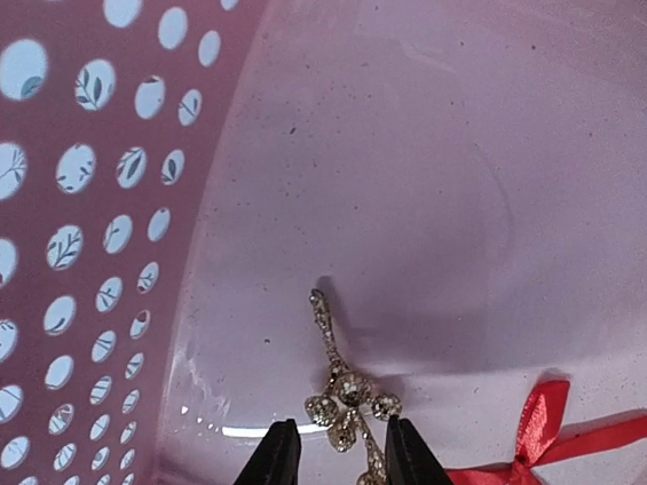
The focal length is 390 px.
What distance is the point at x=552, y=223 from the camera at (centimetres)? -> 9.5 centimetres
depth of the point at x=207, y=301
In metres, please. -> 0.117 metres
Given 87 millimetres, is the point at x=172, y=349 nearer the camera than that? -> Nope
